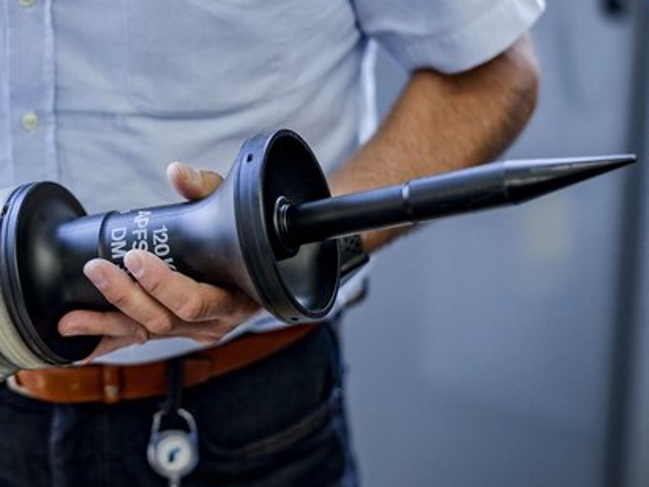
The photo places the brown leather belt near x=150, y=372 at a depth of 1.8 m.
